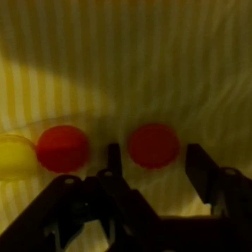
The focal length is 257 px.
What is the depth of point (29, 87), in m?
0.136
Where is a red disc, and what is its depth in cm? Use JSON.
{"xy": [154, 146], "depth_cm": 15.2}
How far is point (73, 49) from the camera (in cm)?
13.2
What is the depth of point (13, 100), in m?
0.138
